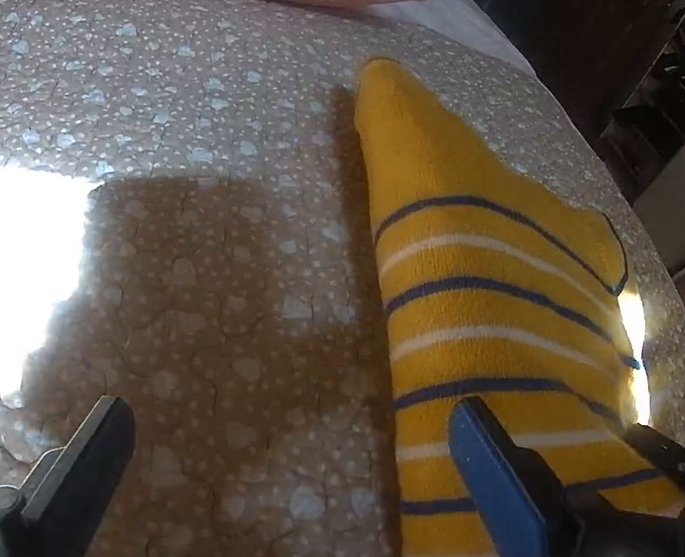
Q: Can you tell if point x=410, y=184 is more than 20 inches away from the camera? Reply YES or NO.
A: NO
Q: More than 10 inches between the camera and point x=468, y=429? Reply YES or NO.
A: NO
Q: How far away from the viewer does point x=658, y=233 sit, in inches?
A: 56.1
Q: Point x=122, y=338 vs point x=274, y=181, which is nearer the lens?
A: point x=122, y=338
